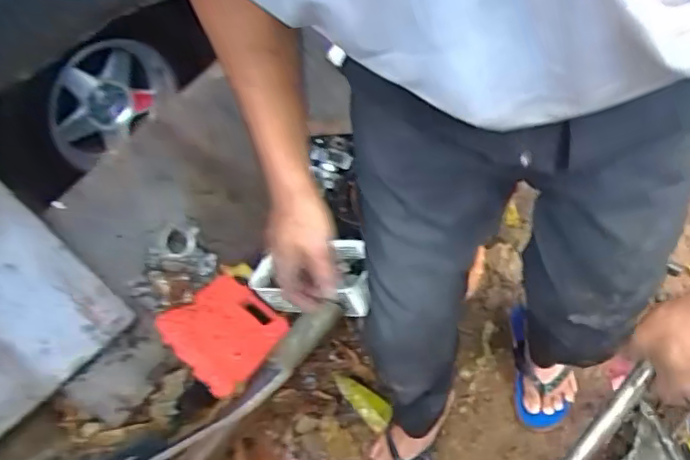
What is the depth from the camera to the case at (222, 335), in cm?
122.4
